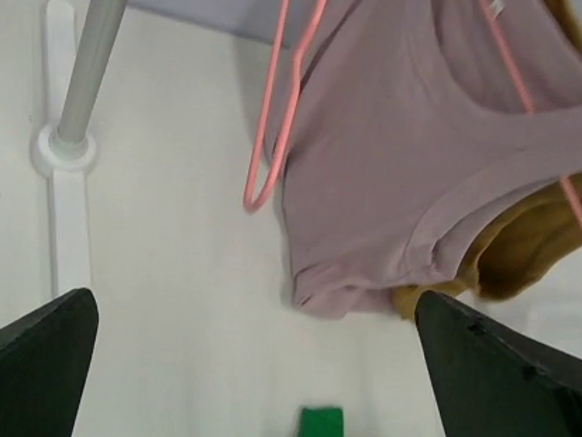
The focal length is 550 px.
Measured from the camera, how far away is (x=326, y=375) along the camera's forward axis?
1.873ft

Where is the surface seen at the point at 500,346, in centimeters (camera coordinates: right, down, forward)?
(3.9, 2.4, 10.4)

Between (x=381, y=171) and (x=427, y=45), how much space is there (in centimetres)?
11.5

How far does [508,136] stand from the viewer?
405mm

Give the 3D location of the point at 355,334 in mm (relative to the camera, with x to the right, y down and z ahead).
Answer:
(71, 129, 609)

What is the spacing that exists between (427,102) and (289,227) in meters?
0.217

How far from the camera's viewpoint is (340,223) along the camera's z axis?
1.794ft

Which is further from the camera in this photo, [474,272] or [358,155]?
[358,155]

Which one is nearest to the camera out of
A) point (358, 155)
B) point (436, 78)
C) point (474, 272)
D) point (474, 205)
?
point (474, 205)

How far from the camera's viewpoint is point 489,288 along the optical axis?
0.512 metres

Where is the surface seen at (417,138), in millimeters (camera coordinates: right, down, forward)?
(108, -68, 477)

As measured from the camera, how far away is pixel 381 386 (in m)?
0.595

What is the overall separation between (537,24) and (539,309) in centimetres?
32.9

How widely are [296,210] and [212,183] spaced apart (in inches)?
3.88

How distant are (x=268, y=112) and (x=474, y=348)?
59.0 centimetres

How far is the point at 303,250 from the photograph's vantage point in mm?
588

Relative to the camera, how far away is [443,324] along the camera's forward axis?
0.435 ft

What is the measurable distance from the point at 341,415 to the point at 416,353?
0.133 m

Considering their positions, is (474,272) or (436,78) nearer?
(436,78)

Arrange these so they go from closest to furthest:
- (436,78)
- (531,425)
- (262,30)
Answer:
(531,425)
(436,78)
(262,30)

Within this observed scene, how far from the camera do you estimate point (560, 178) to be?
0.383 m

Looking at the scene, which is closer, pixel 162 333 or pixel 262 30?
pixel 162 333

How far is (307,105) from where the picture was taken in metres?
0.589
